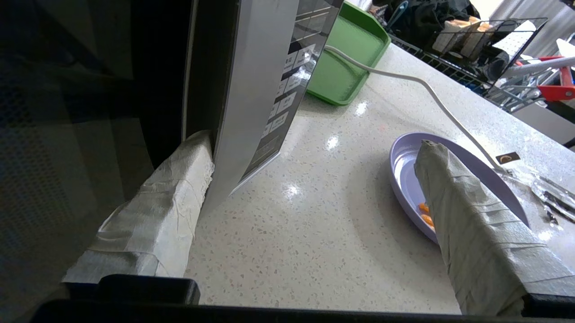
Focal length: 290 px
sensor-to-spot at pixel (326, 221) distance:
288 mm
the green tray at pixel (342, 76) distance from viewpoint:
482 mm
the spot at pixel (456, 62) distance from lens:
967 mm
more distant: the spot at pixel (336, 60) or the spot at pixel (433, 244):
The spot at pixel (336, 60)
